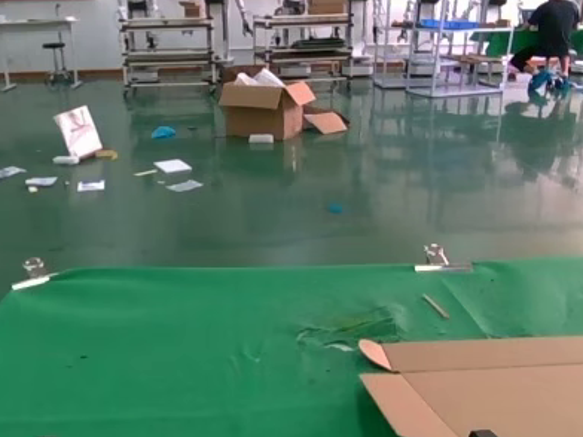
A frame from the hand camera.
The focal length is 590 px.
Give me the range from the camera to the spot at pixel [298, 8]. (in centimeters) 544.3 cm, roughly.
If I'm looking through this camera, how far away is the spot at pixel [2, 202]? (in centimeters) Its depth is about 304.2 cm.
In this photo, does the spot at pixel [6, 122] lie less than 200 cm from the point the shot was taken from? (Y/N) N
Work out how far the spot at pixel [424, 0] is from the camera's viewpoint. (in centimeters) Estimated at 540.1 cm.
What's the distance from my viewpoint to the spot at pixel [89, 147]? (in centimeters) Roughly 375.0 cm.
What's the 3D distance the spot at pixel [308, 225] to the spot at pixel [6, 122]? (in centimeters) The distance is about 304.9 cm.
